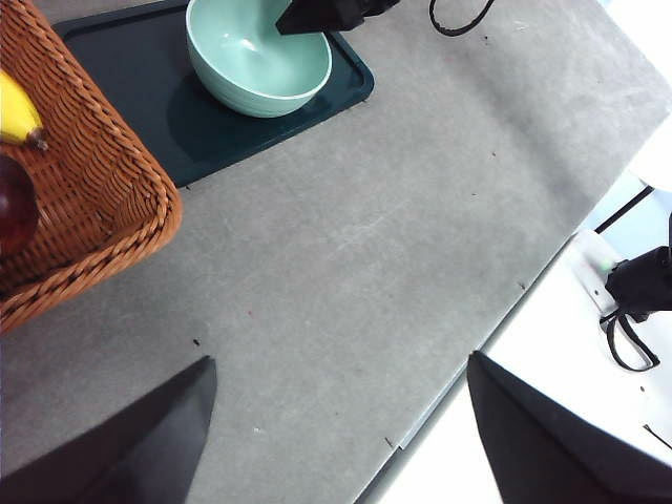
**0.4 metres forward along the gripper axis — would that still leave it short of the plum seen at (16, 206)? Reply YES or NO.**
NO

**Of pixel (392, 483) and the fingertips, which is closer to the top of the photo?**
the fingertips

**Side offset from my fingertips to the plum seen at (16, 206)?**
18.3 centimetres left

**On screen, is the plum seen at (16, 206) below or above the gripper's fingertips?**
above

